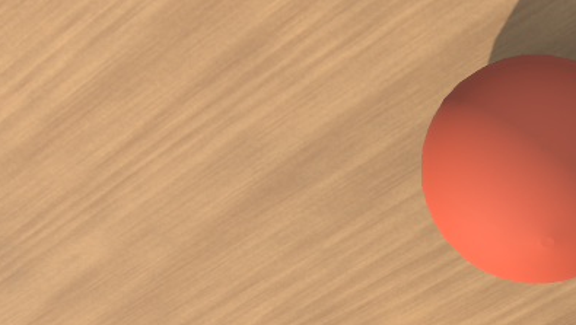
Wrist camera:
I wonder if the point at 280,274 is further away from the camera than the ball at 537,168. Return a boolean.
true
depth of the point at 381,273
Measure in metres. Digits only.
0.207
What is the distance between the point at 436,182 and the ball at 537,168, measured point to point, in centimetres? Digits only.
1.9
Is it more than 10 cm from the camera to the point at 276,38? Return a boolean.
true
